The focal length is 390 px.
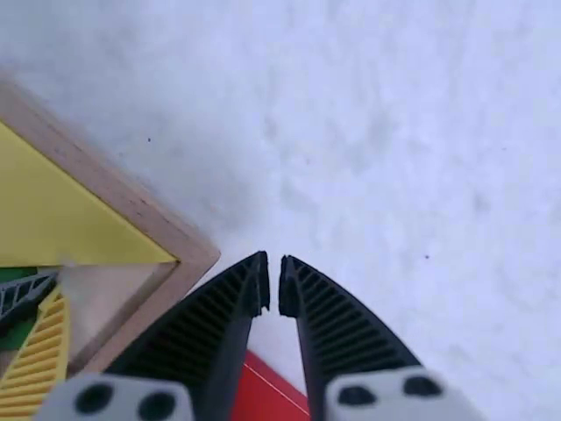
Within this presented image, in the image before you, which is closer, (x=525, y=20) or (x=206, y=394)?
(x=206, y=394)

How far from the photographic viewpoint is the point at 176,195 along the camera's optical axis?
0.141 meters

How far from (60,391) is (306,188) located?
0.299ft

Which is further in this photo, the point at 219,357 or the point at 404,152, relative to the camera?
the point at 404,152

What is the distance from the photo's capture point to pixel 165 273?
0.482ft

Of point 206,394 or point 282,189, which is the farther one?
point 282,189

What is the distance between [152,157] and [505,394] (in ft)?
0.556

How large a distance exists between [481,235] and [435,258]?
18 mm

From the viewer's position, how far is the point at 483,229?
5.56 inches

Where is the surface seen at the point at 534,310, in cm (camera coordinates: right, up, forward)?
(9.3, -3.8, 15.2)

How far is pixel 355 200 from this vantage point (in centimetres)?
13.9

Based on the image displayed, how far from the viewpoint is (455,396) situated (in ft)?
0.242

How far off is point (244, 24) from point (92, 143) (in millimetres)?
65

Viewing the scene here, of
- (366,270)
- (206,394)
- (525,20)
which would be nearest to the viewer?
(206,394)

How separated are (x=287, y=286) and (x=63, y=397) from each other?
63 millimetres

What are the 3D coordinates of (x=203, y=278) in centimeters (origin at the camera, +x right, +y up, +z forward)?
(-3.4, -2.6, 15.2)

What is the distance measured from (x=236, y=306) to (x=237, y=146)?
0.056m

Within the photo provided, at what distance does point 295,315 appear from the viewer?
0.113 metres

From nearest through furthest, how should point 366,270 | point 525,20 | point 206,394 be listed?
point 206,394 → point 525,20 → point 366,270

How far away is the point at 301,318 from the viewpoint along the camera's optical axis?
0.338 ft

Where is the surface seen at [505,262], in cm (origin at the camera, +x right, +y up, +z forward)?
(7.8, -1.9, 14.5)

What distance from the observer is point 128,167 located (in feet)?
0.452

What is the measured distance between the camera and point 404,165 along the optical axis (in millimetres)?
134
